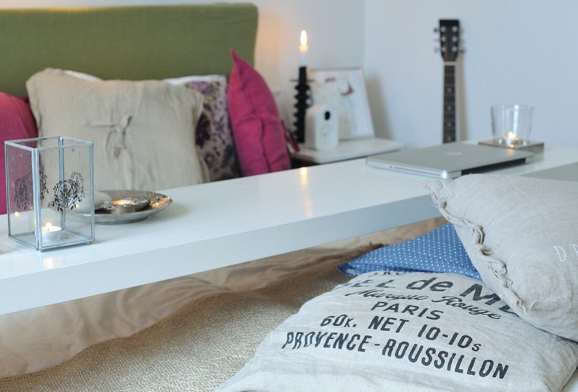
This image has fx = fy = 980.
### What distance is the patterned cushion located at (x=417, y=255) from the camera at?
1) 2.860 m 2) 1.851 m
2)

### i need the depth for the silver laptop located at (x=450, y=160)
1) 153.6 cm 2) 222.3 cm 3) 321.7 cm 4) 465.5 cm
2)

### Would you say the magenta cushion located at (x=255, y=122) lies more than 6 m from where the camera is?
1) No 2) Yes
1)

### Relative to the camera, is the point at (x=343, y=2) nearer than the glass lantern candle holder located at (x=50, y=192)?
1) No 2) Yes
1)

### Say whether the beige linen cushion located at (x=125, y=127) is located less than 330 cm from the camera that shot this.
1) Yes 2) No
1)

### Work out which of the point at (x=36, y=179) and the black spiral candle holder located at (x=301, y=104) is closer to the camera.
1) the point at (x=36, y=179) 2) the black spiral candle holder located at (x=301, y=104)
1)

